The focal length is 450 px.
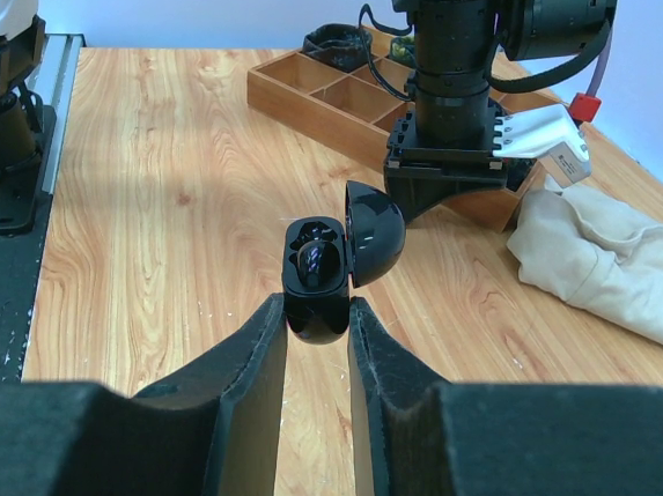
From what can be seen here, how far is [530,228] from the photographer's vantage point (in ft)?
1.310

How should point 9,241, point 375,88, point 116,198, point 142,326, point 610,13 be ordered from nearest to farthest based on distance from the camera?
point 610,13 → point 142,326 → point 9,241 → point 116,198 → point 375,88

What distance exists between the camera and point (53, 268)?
361mm

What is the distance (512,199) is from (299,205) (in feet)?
0.684

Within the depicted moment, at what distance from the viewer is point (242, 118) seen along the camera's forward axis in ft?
1.812

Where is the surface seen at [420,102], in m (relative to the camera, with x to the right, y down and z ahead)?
(0.070, -0.113, 0.349)

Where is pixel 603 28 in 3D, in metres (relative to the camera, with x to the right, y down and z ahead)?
(0.177, -0.143, 0.287)

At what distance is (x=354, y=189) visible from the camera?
0.145 meters

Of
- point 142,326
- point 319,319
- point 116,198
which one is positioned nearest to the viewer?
point 319,319

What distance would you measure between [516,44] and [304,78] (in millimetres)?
350

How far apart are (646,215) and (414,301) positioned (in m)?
0.290

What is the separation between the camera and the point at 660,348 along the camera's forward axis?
0.383m

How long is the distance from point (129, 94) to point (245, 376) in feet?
1.879

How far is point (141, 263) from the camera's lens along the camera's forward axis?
0.376 metres

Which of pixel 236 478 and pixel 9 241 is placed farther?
pixel 9 241

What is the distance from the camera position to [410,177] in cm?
37.7

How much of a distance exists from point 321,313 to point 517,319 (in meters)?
0.306

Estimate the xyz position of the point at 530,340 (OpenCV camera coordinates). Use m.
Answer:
(0.166, 0.077, 0.372)

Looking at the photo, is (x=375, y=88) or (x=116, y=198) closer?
(x=116, y=198)

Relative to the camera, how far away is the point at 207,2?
2.168 feet

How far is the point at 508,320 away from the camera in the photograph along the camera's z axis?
1.259 ft

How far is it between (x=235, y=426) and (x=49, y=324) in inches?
12.56

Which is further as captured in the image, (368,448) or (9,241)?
(9,241)
